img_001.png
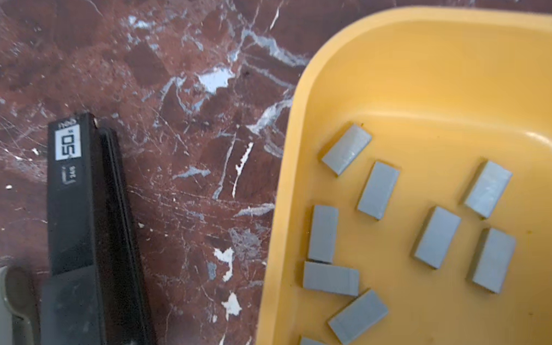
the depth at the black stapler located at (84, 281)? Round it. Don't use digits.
Six inches.

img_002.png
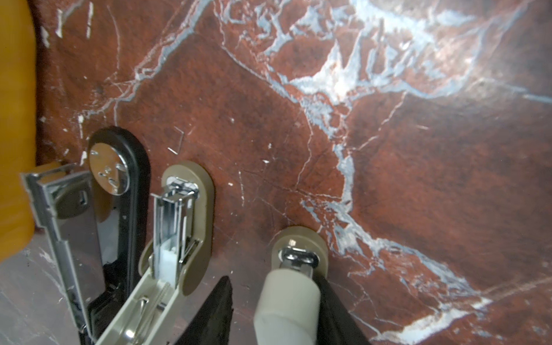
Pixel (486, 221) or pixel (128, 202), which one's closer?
Pixel (486, 221).

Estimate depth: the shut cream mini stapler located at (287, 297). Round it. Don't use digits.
Three inches.

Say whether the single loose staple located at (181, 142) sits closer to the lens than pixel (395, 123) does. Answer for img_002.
No.

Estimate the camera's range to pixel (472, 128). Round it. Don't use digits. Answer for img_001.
Nine inches.

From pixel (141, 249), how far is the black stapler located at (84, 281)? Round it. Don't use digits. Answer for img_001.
Two inches.

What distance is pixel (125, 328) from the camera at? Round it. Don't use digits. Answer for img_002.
Four inches.

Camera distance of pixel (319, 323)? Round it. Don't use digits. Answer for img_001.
Eight inches.

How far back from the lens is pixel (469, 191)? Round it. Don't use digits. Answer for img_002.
Three inches.

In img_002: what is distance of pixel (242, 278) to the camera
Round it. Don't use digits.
Five inches.

